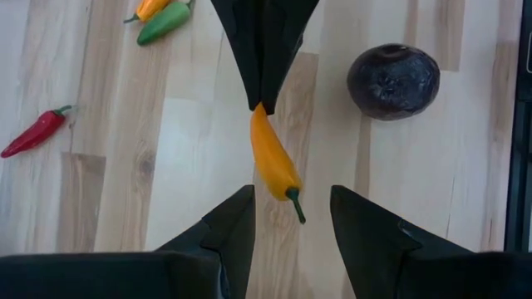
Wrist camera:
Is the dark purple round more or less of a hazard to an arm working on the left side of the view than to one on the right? less
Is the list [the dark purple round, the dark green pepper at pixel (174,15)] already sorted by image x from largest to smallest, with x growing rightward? yes
